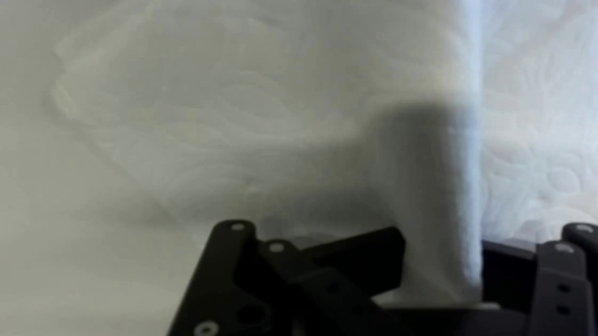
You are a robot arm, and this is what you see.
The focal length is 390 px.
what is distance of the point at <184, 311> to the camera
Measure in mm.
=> Looks like 90 mm.
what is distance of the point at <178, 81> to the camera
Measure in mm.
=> Looks like 141 mm.
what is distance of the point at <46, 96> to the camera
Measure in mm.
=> Looks like 137 mm.
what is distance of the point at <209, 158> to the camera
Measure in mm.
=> Looks like 147 mm.
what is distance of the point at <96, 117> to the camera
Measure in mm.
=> Looks like 143 mm.
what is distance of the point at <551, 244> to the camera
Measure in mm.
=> Looks like 109 mm.
